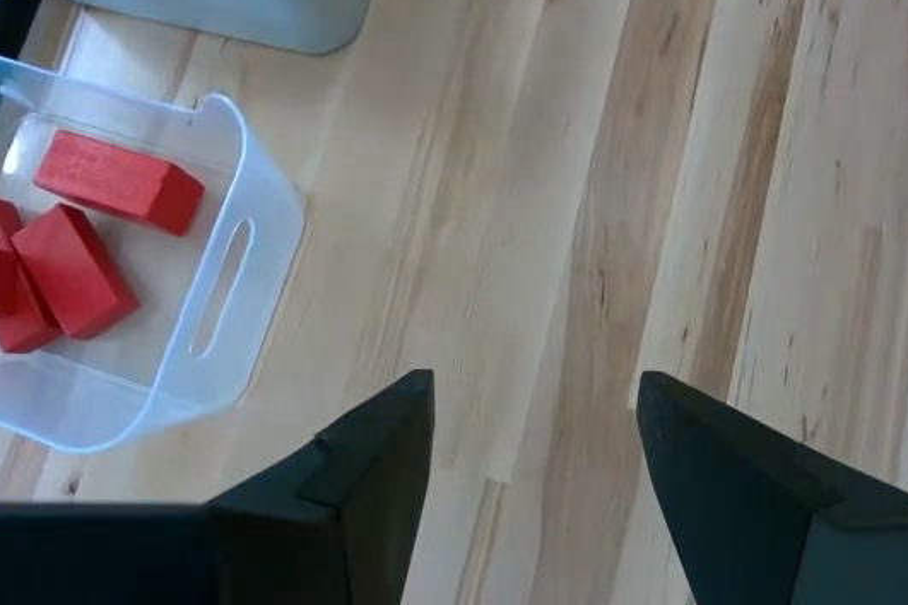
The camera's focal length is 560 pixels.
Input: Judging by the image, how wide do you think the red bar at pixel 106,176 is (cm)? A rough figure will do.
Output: 3
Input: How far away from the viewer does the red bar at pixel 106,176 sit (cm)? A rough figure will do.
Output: 26
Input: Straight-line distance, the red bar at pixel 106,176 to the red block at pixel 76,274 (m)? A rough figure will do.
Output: 0.05
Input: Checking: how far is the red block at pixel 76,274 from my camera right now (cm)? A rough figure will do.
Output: 26
